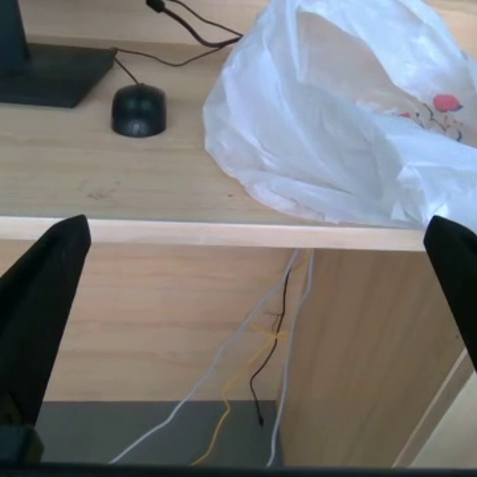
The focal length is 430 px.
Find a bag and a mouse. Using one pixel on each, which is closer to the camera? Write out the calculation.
Bag: at (369, 131), depth ≈ 23.9 cm
Mouse: at (139, 106), depth ≈ 40.6 cm
Compare the depths: 23.9 < 40.6
Closer to the camera: bag
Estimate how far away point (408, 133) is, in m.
0.23
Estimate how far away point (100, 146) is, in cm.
38.4
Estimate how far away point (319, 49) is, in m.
0.45
